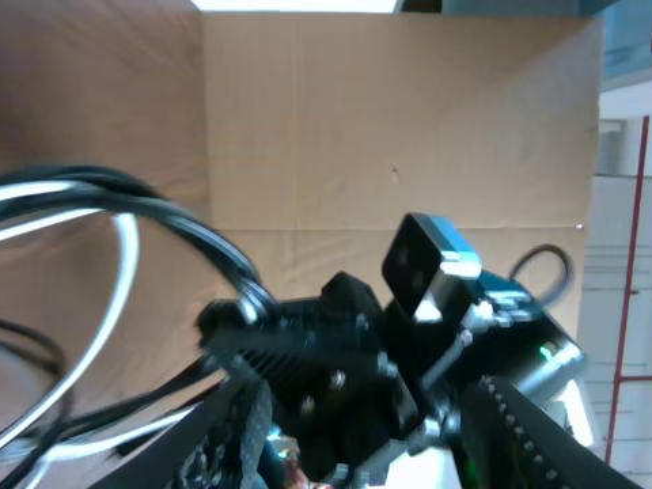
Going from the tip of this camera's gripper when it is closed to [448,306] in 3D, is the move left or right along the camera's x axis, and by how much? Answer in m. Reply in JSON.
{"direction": "right", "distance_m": 0.050}

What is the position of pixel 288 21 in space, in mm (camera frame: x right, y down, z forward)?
(-68, -417, 832)

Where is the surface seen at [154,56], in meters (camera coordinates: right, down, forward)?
(-0.236, -0.261, 0.636)

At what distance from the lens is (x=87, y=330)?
0.476 metres

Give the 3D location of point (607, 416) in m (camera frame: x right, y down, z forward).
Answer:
(2.124, 1.299, 3.110)

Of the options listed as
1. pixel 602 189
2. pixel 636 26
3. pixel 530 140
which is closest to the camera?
pixel 530 140

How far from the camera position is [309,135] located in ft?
2.849

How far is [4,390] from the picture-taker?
36.4 cm

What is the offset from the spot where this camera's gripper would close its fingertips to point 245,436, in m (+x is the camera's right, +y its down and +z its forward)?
(-0.025, 0.006, -0.002)

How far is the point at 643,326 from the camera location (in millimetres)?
3026

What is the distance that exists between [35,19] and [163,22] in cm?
29.8

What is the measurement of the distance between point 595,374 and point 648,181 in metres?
1.459

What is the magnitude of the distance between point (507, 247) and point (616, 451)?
131.25 inches

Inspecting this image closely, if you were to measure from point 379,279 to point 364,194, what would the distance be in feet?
0.585

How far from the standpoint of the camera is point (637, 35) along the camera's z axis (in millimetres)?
2659

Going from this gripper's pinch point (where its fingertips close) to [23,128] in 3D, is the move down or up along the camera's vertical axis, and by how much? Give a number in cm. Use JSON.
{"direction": "up", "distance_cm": 12.9}

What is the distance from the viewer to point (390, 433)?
0.204 meters

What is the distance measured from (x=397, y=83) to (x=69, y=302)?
658mm

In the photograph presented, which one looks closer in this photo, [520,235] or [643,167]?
[520,235]

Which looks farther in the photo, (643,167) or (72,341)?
(643,167)

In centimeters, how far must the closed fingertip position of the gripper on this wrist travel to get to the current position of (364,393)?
12.4

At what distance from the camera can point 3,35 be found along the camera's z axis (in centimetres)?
36.4

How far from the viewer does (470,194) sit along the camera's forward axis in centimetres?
87.3

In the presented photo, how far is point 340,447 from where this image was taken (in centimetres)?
21.3

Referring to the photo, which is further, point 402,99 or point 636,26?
point 636,26

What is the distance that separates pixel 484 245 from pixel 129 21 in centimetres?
71.3

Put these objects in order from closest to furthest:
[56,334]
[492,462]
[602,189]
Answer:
[492,462]
[56,334]
[602,189]
